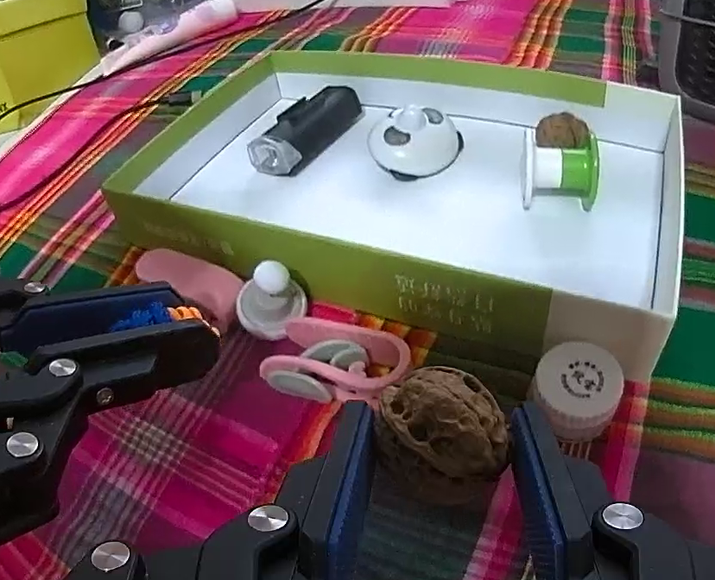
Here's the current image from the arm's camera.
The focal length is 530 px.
the depth at pixel (x=408, y=467)? Say it as you would aloud.
Answer: eleven centimetres
Is pixel (x=192, y=554) less than 4 centimetres away from where the picture was taken?
Answer: no
how far pixel (x=203, y=123) from pixel (x=516, y=353)
Say it as you would aloud.
Answer: twenty centimetres
How far back from the lens is pixel (x=203, y=123)? Say it as you would aloud.
Answer: twenty-seven centimetres
How far away from the viewer does pixel (x=516, y=353) sit? Say it as you would aloud.
Answer: seventeen centimetres
I'm trying to figure out if pixel (x=32, y=157) or pixel (x=537, y=356) is closer to the camera. Which?
Answer: pixel (x=537, y=356)
From the camera, how far is pixel (x=295, y=70)? Say it as you would aloud.
Answer: thirty centimetres
